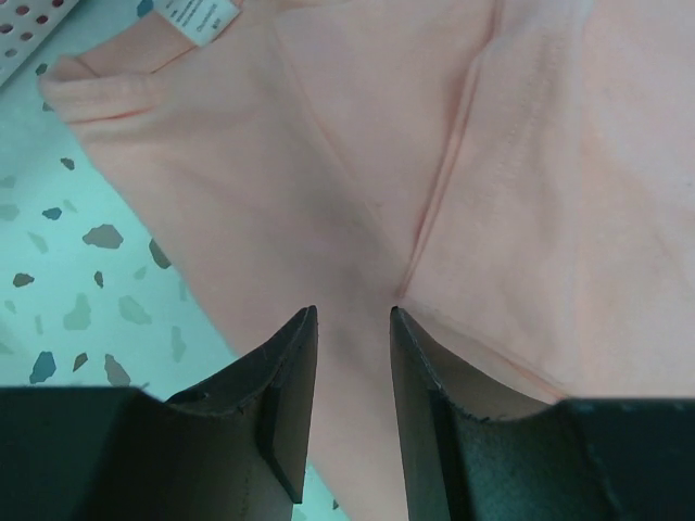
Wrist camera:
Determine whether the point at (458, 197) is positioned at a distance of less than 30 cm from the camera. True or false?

true

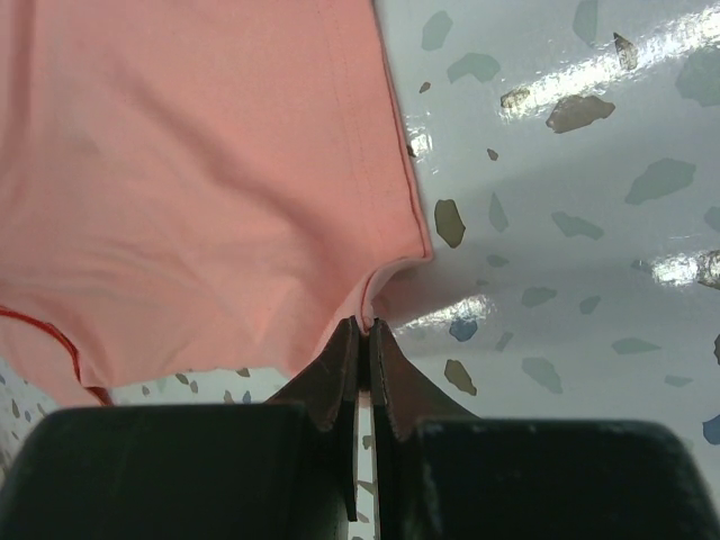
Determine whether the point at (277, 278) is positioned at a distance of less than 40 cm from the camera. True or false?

true

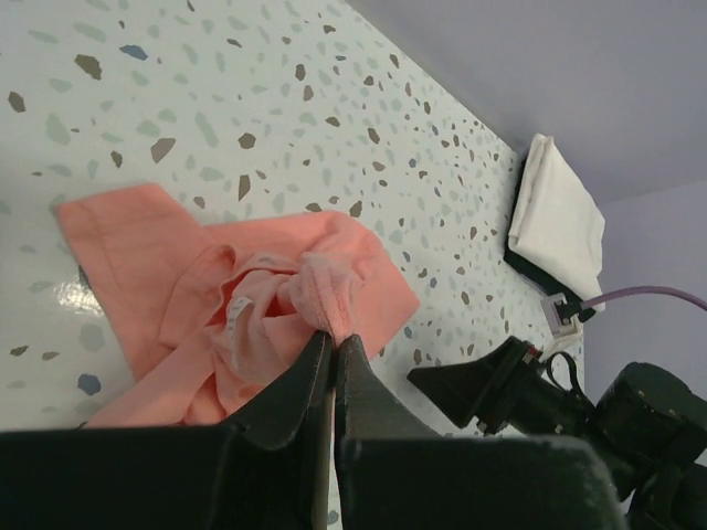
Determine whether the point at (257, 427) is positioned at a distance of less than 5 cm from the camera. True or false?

false

